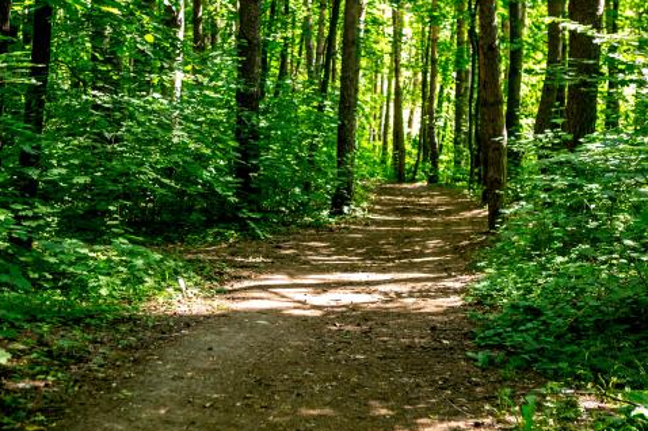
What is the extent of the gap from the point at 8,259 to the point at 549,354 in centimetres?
559

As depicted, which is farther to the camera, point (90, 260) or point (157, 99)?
point (157, 99)

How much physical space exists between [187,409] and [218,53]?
1018 centimetres

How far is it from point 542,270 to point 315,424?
16.7ft

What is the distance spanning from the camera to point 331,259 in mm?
12059

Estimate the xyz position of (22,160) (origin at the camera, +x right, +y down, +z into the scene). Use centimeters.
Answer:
(-396, -72, 793)

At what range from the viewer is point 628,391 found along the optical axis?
5118 mm

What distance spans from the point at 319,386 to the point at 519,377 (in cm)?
185

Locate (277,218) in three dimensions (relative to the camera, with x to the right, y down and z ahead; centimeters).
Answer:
(-114, 8, 1502)

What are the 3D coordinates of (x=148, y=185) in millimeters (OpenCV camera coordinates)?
(-3130, -543, 10884)

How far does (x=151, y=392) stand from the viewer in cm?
513

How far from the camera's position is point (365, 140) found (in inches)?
1599

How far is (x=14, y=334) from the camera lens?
4920 millimetres

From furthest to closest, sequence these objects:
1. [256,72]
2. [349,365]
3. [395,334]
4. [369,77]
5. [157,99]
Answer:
1. [369,77]
2. [256,72]
3. [157,99]
4. [395,334]
5. [349,365]

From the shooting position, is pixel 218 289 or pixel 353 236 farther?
pixel 353 236

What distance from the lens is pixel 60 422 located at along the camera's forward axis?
14.3 feet

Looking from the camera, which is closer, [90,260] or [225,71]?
[90,260]

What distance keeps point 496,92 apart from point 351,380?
28.7 ft

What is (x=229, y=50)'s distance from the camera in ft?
44.9

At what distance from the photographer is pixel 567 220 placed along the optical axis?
7.92 m

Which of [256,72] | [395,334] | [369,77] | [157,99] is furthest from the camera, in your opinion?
[369,77]

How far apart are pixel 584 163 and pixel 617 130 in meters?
1.54

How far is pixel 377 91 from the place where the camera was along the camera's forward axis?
48526 mm
